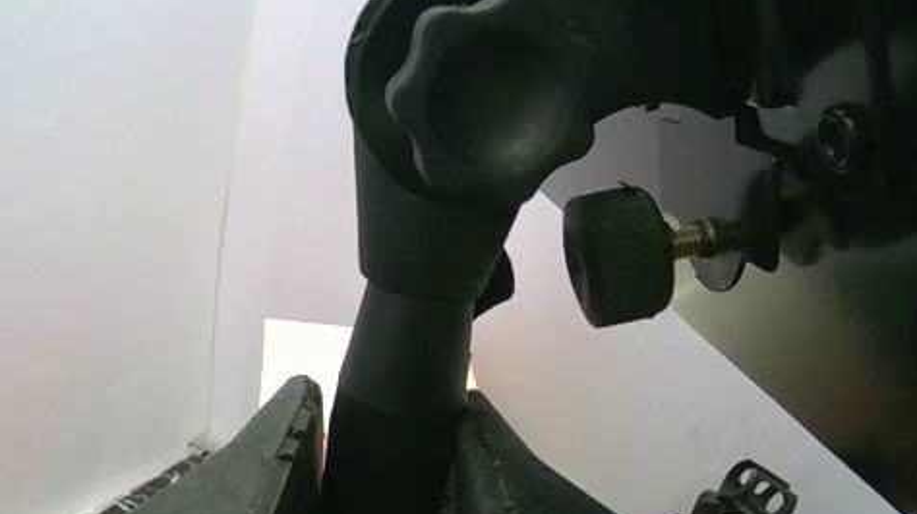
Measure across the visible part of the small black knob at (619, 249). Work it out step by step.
Actual size ≈ 2.3 cm
Edge pixels: (607, 190), (635, 318)
Size in pixels = √((635 - 607)² + (318 - 190)²) = 131 px
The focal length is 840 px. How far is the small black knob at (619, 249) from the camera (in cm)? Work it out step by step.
Distance = focal length × actual size / size in pixels = 840 × 2.3 / 131 = 14.7 cm
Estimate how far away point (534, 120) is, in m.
0.11
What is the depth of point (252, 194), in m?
0.92
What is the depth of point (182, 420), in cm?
96.1
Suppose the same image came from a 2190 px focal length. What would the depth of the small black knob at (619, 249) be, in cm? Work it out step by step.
Distance = focal length × actual size / size in pixels = 2190 × 2.3 / 131 = 38.5 cm
